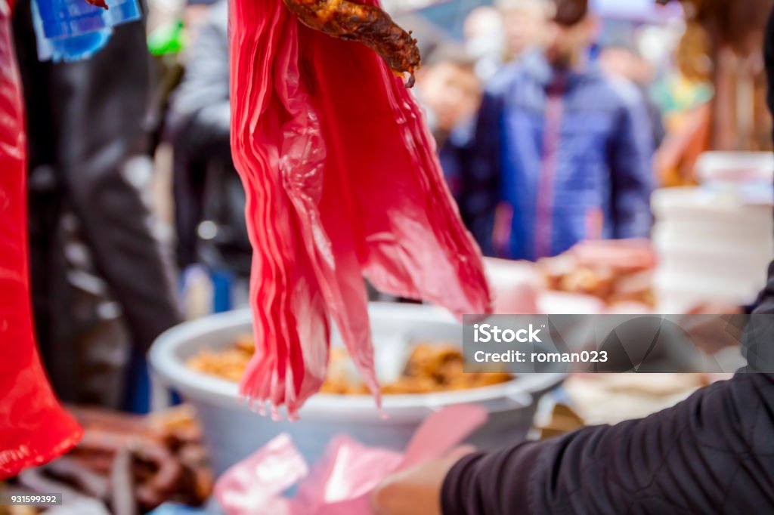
Give me the depth of pixel (10, 344). No need to be exact.
About 1.2 m from the camera.

Report the depth value at the large cooking pot. No need to be exact.
Roughly 1.4 m.

how far is pixel (415, 162) from the large cooking pot at pixel (335, 408) in real life
No need to be exact.
About 0.4 m apart.

How much deeper does pixel (419, 148) sit in the image than pixel (756, 404)? No need to be exact.
0.2 m.

distance from pixel (419, 148) to pixel (10, 344)? No need to be exact.
Approximately 0.5 m.

distance from camera to pixel (415, 162)? No need to be exact.
The depth is 1.2 m.

